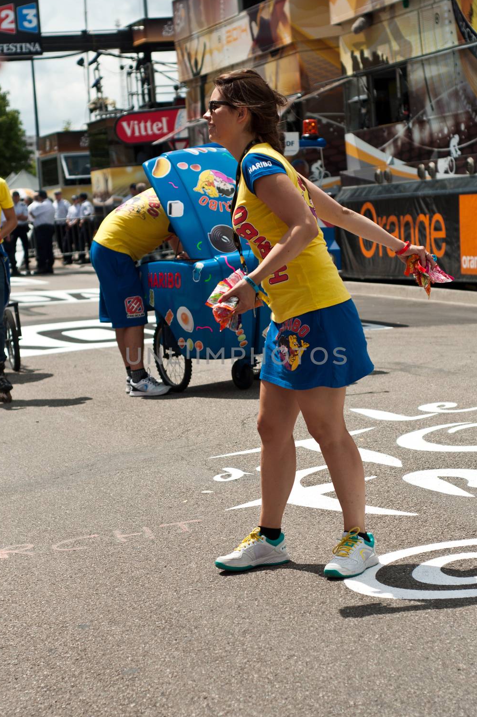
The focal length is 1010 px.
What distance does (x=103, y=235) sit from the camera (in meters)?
8.58

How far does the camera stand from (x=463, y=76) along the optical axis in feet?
58.0

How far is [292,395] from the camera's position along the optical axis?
395 cm

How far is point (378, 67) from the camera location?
2092 centimetres

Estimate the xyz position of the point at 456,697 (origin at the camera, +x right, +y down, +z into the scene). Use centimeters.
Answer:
(61, 95, 284)

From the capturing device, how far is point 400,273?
54.9ft

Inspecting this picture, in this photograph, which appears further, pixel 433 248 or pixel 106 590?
pixel 433 248

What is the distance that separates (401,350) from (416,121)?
10115mm

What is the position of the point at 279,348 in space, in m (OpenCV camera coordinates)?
(0.16, -0.04, 3.86)

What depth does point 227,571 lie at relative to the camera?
406 cm

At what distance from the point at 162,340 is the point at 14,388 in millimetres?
1699

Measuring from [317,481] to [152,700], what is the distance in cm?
251

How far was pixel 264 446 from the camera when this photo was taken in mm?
4033

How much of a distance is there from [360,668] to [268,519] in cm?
109

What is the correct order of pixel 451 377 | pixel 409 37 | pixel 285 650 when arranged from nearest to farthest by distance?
pixel 285 650, pixel 451 377, pixel 409 37

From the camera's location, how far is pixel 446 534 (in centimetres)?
432

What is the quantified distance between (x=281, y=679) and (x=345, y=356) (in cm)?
128

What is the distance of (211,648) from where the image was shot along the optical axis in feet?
10.9

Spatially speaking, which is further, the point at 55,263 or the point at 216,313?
the point at 55,263

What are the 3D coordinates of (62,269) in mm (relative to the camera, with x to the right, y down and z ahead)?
(-4918, -2496, 28187)

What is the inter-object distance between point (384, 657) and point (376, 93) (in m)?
18.7

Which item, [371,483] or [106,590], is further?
[371,483]

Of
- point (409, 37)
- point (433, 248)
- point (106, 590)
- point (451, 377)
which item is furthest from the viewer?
point (409, 37)
